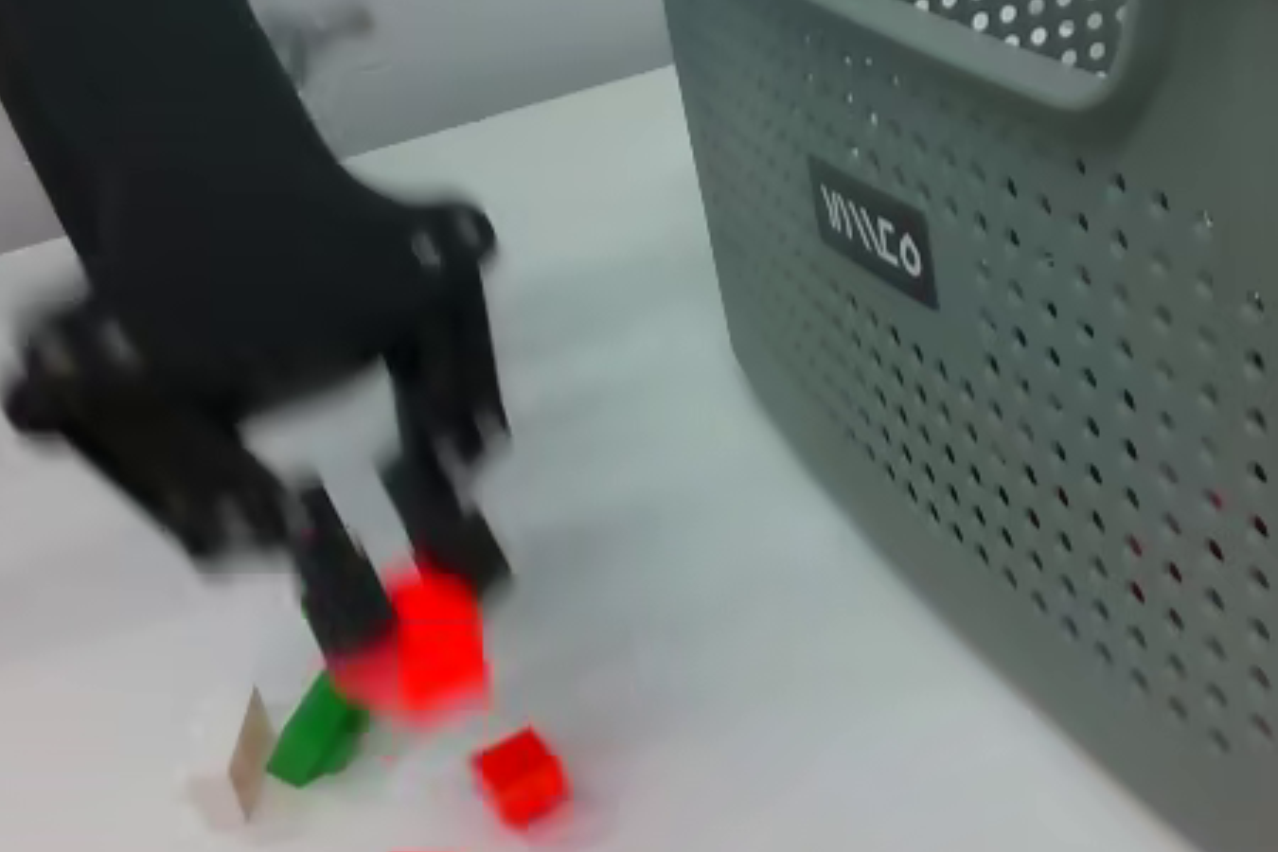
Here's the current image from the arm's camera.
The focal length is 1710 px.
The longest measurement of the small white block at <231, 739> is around 0.032 m.
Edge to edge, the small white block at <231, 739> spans 0.016 m.
